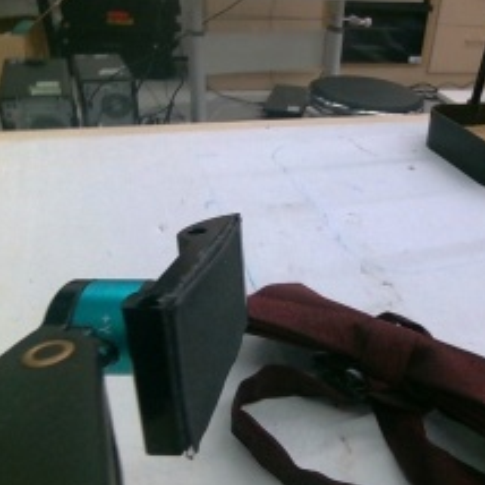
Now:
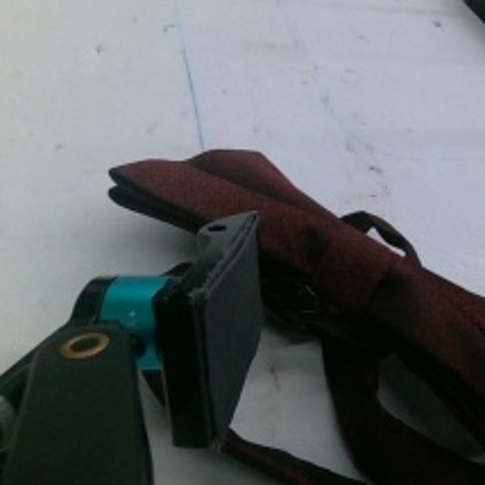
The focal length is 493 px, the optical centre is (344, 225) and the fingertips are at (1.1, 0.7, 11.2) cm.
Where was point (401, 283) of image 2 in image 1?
[426, 350]
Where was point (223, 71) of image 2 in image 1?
[256, 229]
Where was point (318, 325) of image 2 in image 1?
[371, 394]
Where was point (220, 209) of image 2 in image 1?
[291, 319]
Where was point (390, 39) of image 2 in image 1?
[377, 185]
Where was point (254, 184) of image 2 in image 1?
[307, 302]
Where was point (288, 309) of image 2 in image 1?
[346, 386]
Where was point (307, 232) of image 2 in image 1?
[353, 327]
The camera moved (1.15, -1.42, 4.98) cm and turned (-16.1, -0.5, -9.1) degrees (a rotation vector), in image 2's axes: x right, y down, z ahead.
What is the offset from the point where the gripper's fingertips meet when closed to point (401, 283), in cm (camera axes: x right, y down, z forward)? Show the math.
Match in image 1: (426, 350)
Lens distortion: small
Without the rotation = (426, 350) rotated by (16.1, 0.5, 9.1) degrees = (418, 221)
Parallax in y = 221 - 283 = -62 px
Pixels from centre = 221 - 225 = -4 px
Depth = (focal length · move down - pixels from centre · move ahead) / parallax = (493 · (-1.42) - (-4) · 4.98) / (-62) = (-700.06 - (-19.92)) / (-62) = -680.14 / (-62) = 11.0 cm
Right of the camera = (x - centre x) · depth / focal length = (401 - 344) · 11.0 / 493 = 1.3 cm
Down from the camera = (y - centre y) · depth / focal length = (283 - 225) · 11.0 / 493 = 1.3 cm
From the fingertips = (right, down, depth) - fingertips = (1.3, 1.3, 11.0) - (1.1, 0.7, 11.2) = (0.2, 0.6, -0.2) cm
Is that point where the fingertips would close? yes
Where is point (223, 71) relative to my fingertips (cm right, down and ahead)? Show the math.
Match in image 1: (256, 229)
Lens distortion: small
Without the rotation = (256, 229) rotated by (16.1, 0.5, 9.1) degrees = (269, 73)
Parallax in x = 269 - 223 = 46 px
Pixels from centre = 269 - 344 = -75 px
Depth = (focal length · move right - pixels from centre · move ahead) / parallax = (493 · 1.15 - (-75) · 4.98) / 46 = (566.95 - (-373.5)) / 46 = 940.45 / 46 = 20.4 cm
Right of the camera = (x - centre x) · depth / focal length = (223 - 344) · 20.4 / 493 = -5.0 cm
Down from the camera = (y - centre y) · depth / focal length = (71 - 225) · 20.4 / 493 = -6.4 cm
From the fingertips = (right, down, depth) - fingertips = (-5.0, -6.4, 20.4) - (1.1, 0.7, 11.2) = (-6.1, -7.1, 9.2) cm
Is that point where the fingertips would close? no
